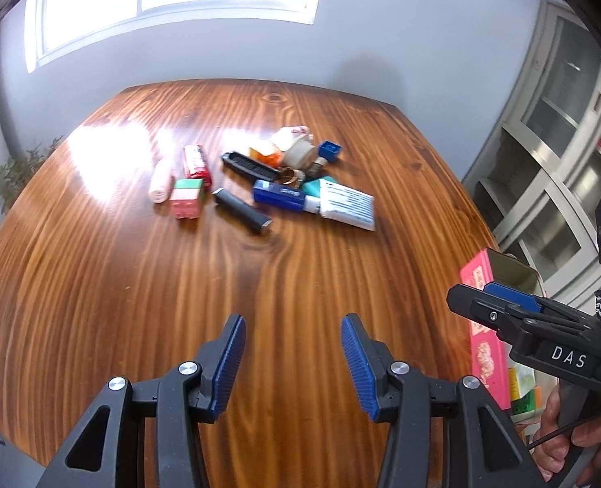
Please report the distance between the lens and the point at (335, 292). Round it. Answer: roughly 26 cm
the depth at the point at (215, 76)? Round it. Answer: roughly 71 cm
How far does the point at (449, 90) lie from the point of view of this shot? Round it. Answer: roughly 76 cm
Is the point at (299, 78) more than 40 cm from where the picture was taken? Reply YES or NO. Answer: YES
